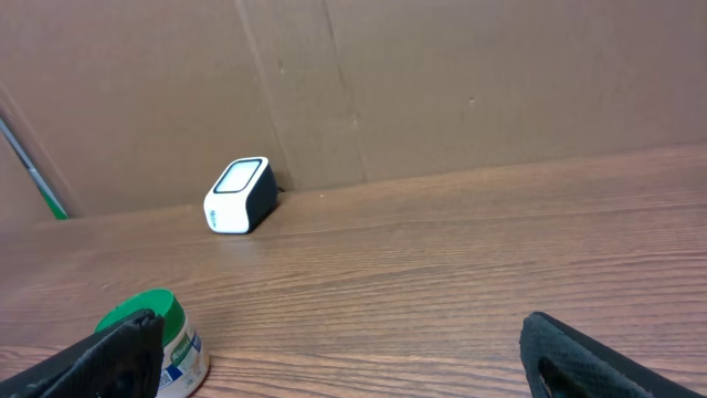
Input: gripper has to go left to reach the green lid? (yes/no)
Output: yes
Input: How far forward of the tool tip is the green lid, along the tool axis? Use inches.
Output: It's 7.0 inches.
